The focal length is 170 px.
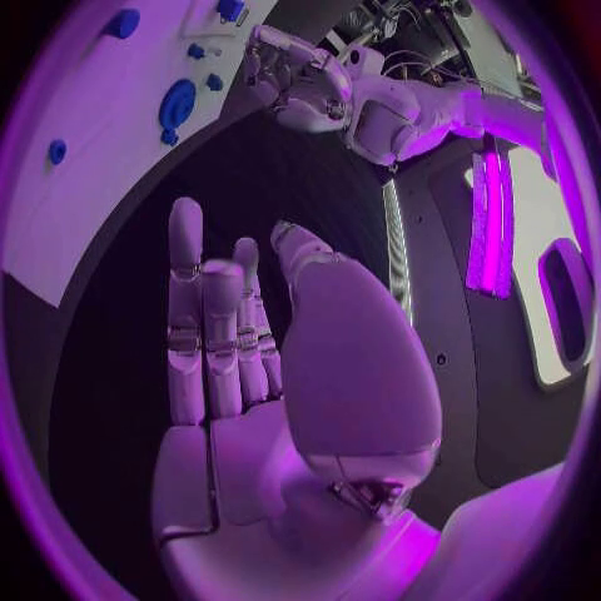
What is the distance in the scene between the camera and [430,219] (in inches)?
54.68

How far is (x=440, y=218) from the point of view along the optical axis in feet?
4.22

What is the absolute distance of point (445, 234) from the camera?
3.951ft

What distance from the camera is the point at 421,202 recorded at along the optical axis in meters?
1.54

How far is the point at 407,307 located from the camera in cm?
130.3

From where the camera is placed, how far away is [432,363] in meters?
0.98

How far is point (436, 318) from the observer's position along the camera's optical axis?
1078 mm

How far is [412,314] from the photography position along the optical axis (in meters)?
1.26

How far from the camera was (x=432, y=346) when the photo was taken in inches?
40.55

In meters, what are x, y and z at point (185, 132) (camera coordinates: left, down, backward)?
(0.186, -0.225, -0.189)
